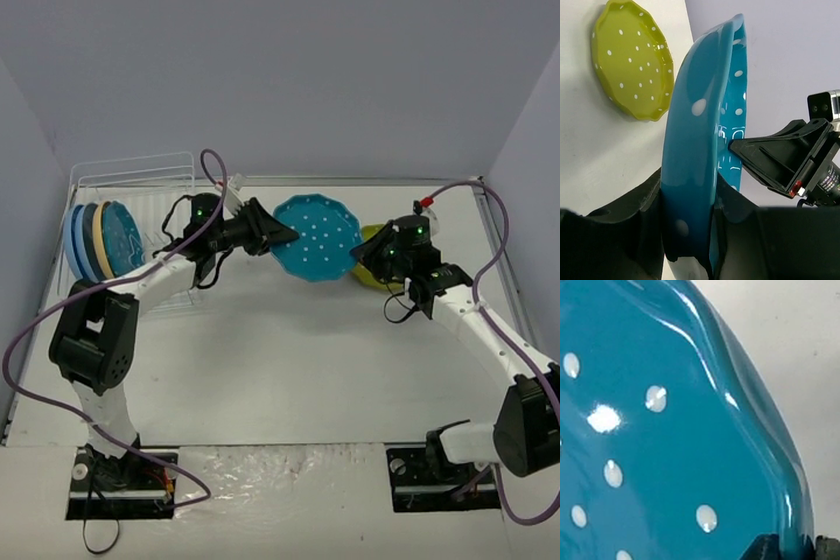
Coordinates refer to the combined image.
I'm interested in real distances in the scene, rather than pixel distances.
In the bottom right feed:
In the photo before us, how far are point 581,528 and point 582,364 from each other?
0.184ft

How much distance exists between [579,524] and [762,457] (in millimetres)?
88

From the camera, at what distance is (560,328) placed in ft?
0.632

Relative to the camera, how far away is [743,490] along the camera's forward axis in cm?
15.7

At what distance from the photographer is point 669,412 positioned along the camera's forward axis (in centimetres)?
17.0

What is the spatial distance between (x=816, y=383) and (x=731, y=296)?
0.104m

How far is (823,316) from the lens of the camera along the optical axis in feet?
1.191

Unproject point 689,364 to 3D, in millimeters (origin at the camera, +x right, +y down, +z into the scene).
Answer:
(-2, -15, 163)

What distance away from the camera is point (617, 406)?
7.17 inches

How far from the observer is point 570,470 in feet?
0.655

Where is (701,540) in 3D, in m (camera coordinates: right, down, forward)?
(0.001, 0.036, 0.169)

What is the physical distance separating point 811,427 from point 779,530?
247mm

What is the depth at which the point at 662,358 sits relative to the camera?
0.169m

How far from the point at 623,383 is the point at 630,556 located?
5.6 centimetres

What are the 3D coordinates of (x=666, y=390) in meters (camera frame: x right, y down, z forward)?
(-0.009, -0.008, 0.169)

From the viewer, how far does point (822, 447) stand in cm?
36.4

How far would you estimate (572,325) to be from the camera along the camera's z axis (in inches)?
7.44
